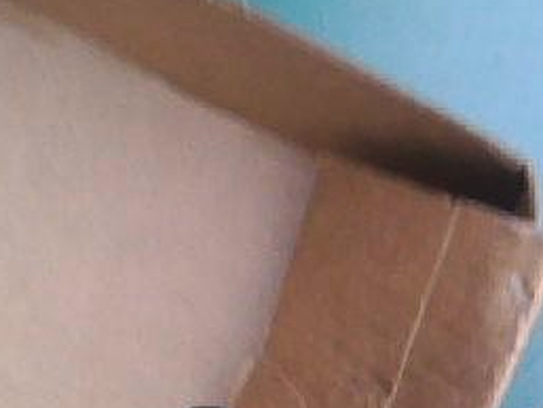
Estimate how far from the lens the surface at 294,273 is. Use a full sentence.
From where the picture was taken, the surface at 294,273 is about 12.2 in away.
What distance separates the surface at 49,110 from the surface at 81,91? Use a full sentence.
A straight line from the surface at 49,110 to the surface at 81,91 would be 0.4 in long.
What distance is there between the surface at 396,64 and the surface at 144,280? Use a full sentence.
The distance separating the surface at 396,64 and the surface at 144,280 is roughly 4.0 in.
